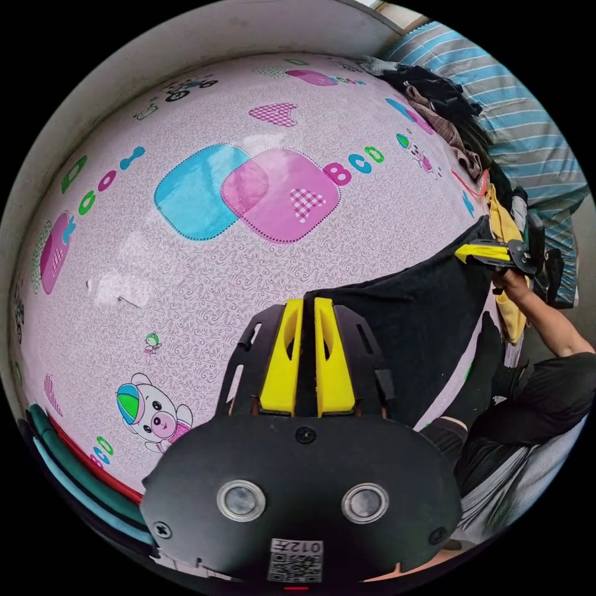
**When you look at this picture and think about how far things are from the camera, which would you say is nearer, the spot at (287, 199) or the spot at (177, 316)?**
the spot at (177, 316)

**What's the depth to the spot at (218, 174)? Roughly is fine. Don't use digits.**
twenty-one centimetres

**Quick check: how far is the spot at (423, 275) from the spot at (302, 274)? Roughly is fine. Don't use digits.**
twenty-four centimetres

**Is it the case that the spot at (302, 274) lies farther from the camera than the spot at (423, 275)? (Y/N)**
N

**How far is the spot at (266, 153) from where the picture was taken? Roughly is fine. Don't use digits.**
twenty-three centimetres

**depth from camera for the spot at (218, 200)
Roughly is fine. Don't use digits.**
twenty-one centimetres

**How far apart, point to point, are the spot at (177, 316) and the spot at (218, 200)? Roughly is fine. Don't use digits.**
seventeen centimetres

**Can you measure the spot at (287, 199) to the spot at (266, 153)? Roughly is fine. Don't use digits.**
eleven centimetres

